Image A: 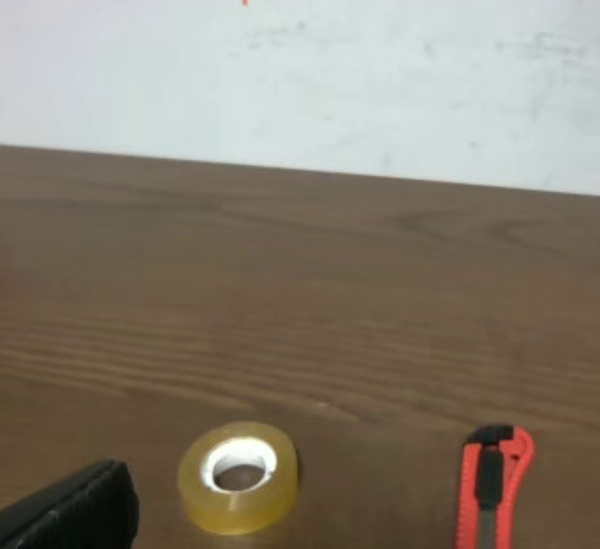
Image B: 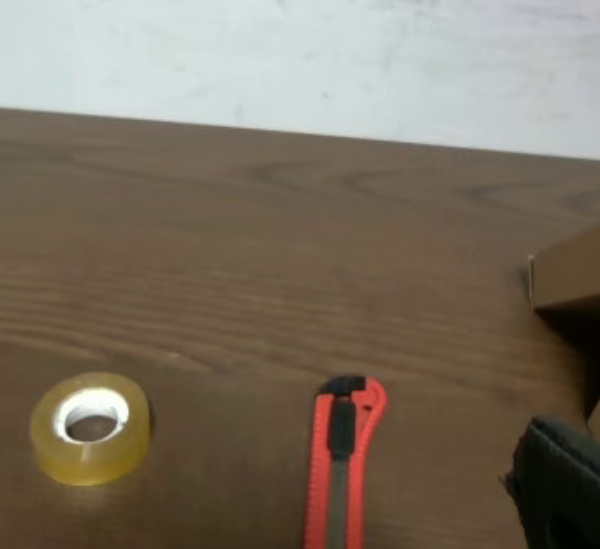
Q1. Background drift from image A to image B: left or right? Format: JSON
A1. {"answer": "left"}

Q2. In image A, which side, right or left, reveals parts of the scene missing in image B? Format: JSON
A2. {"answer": "left"}

